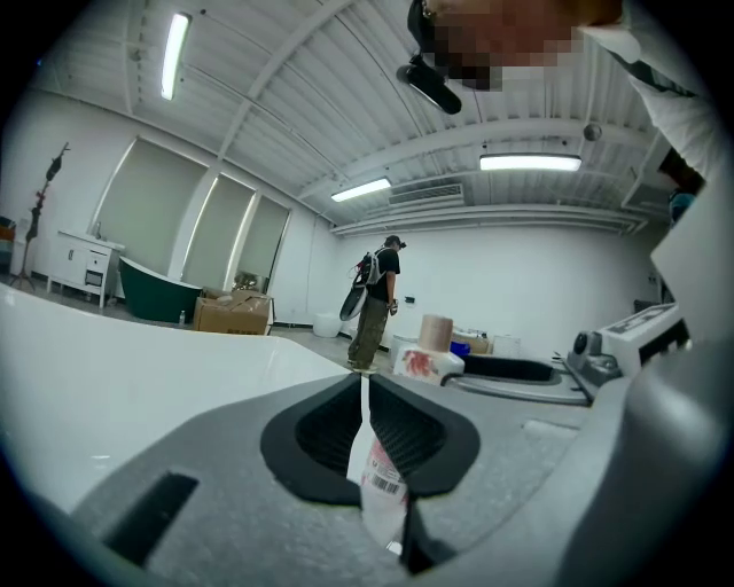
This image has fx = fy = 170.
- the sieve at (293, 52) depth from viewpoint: not found
- person position in the image: (373, 304)
- distance camera to the point at (407, 133): 5.6 ft
